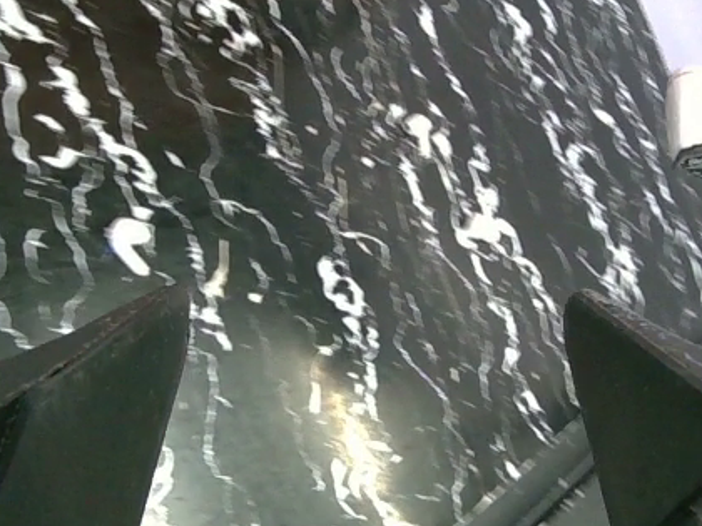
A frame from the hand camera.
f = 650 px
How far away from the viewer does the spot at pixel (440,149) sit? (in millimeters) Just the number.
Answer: 515
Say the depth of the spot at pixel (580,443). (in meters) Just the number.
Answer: 0.539
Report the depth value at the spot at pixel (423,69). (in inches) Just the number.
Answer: 20.6
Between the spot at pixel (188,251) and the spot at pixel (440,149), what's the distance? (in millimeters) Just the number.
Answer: 228
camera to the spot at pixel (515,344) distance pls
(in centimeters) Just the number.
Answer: 51.8
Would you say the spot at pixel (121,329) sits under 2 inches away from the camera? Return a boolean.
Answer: False
